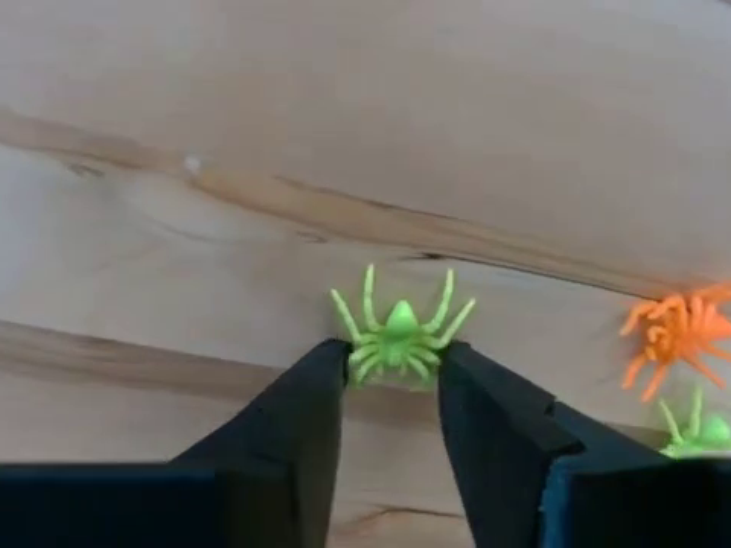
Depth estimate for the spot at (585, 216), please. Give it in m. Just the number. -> 0.085
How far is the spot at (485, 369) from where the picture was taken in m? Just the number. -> 0.088
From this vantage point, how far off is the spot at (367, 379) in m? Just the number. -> 0.101
